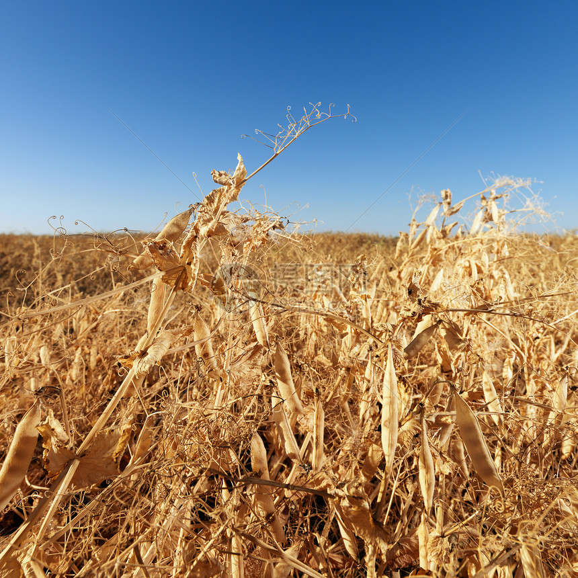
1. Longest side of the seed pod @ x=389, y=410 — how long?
Approximately 6.3 centimetres
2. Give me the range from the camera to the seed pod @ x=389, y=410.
Approximately 21.3 centimetres
